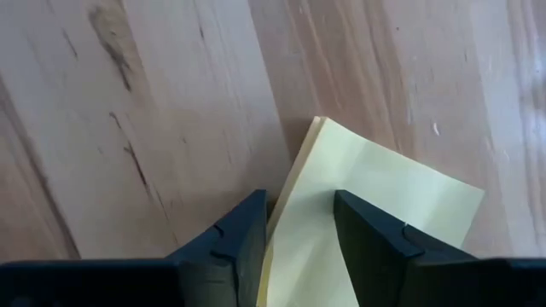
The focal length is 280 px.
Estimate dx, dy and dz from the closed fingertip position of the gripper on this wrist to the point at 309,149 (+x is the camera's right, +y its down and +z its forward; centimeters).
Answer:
(0.1, -2.0, -0.6)

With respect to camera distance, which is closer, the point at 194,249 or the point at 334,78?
the point at 194,249

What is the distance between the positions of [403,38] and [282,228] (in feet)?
0.28

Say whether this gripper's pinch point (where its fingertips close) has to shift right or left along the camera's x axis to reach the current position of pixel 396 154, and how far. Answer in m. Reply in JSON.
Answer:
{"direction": "right", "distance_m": 0.035}

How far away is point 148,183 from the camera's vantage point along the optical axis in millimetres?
99

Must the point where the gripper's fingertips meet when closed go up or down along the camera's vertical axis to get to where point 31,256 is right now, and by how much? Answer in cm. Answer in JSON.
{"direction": "down", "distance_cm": 1.8}

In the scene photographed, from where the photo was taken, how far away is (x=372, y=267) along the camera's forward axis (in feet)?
0.24

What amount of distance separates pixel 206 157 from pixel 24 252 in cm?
7.2

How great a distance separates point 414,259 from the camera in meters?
0.06

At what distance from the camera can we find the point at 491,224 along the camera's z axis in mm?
114

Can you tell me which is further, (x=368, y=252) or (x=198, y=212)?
(x=198, y=212)

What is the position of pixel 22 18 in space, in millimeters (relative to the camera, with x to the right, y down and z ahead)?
(-84, -45, 91)

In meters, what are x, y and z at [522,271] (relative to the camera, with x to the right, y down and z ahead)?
(0.031, 0.015, 0.035)

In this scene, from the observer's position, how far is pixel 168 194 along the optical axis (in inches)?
3.94

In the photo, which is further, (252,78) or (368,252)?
(252,78)

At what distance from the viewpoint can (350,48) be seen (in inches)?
4.00

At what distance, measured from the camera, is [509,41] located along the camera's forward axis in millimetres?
107

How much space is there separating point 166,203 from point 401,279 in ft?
0.26

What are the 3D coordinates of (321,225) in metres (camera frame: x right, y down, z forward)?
(0.016, 0.028, 0.107)

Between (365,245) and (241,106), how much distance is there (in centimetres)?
6.1

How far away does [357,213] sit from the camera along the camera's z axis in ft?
0.28

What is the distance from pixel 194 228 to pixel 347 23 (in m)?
0.09

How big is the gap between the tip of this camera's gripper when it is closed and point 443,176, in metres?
0.06

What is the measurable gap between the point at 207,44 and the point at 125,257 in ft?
0.27

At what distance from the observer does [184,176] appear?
10.0cm
